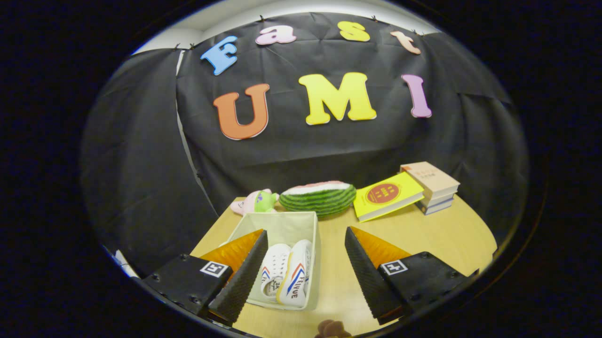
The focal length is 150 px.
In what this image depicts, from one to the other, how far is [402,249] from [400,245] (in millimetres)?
18

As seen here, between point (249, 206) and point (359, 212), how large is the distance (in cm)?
40.5

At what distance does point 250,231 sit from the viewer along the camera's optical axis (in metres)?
0.350

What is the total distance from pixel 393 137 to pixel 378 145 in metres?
0.110

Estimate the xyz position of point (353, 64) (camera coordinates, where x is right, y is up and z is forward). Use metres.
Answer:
(0.254, 0.646, 0.566)

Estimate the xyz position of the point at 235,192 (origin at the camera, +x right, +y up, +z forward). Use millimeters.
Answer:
(-443, -161, 886)

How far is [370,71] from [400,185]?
0.676 m

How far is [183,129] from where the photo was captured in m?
0.704

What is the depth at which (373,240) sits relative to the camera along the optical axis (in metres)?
0.108

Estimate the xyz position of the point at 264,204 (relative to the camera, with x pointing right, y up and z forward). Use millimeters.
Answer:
(-152, -145, 540)

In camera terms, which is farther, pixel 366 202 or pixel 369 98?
pixel 369 98

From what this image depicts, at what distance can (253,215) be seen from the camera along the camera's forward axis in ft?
1.162

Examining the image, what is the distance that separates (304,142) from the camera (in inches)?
28.92

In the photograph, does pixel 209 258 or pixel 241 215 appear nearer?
pixel 209 258

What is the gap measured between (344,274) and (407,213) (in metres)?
0.375

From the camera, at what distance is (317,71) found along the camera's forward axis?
0.604 meters

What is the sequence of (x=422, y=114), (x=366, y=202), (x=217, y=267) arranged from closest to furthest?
1. (x=217, y=267)
2. (x=366, y=202)
3. (x=422, y=114)

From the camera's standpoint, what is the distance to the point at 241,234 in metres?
0.311

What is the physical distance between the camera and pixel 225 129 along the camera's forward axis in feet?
2.388

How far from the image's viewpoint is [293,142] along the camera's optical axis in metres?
0.736

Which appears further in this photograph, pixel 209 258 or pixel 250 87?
pixel 250 87

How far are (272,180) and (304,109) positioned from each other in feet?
1.519

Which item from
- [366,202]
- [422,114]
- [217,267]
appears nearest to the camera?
[217,267]
